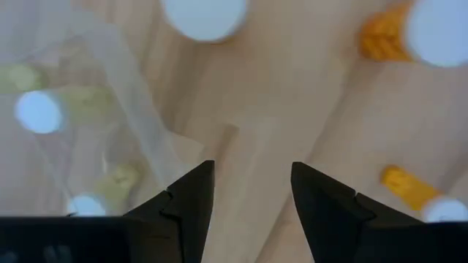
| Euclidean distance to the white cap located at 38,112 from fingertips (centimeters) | 14 |
